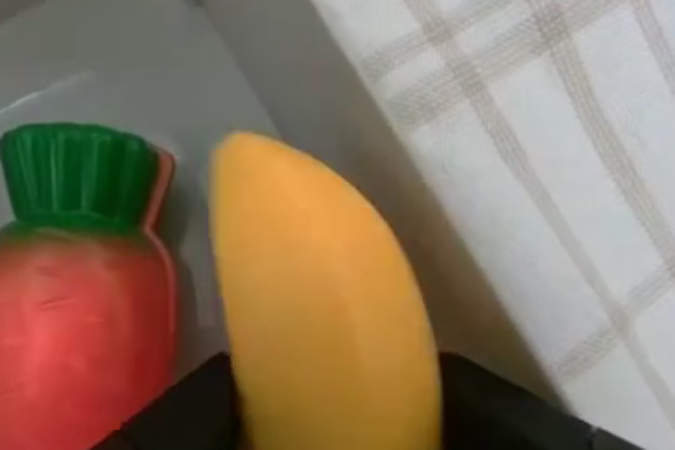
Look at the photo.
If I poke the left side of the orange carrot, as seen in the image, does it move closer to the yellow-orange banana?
yes

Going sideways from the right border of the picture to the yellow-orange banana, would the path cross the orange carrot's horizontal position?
no

